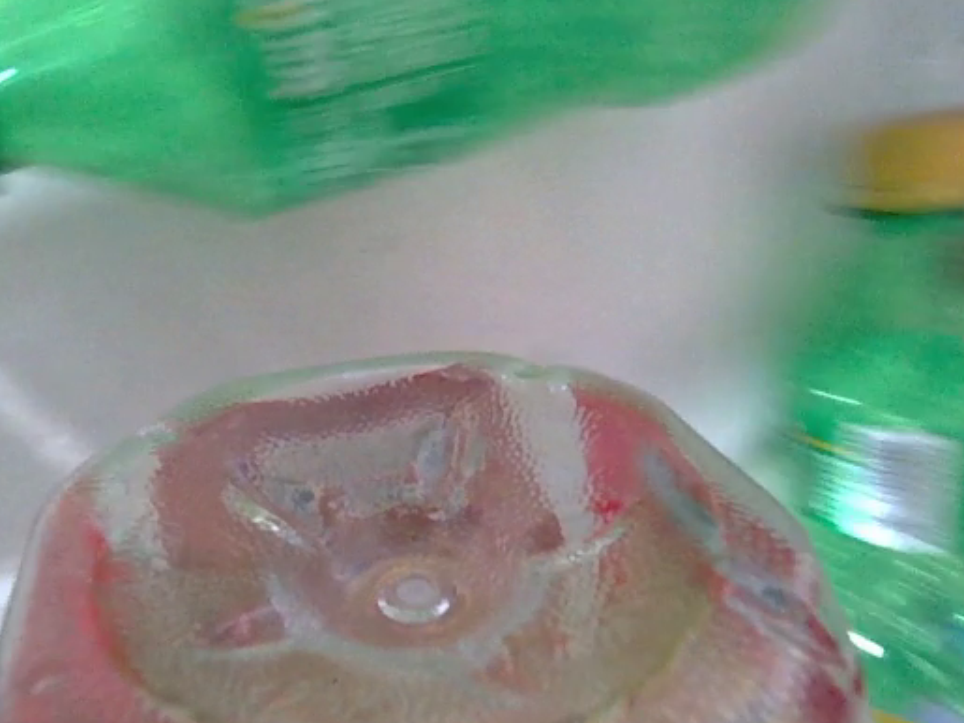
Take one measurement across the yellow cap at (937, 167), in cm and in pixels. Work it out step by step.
Physical span: about 2.2 cm
Edges: (933, 110), (940, 209)
Span in pixels = sqrt((940 - 933)^2 + (209 - 110)^2) = 99 px
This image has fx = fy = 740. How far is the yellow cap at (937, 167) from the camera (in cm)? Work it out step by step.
Distance = focal length * physical span / span in pixels = 740 * 2.2 / 99 = 16.4 cm
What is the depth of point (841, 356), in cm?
17.5
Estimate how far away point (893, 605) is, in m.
0.185
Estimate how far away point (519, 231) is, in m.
0.174
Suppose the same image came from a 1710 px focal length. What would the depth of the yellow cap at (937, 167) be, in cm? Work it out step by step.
Distance = focal length * physical span / span in pixels = 1710 * 2.2 / 99 = 38.0 cm
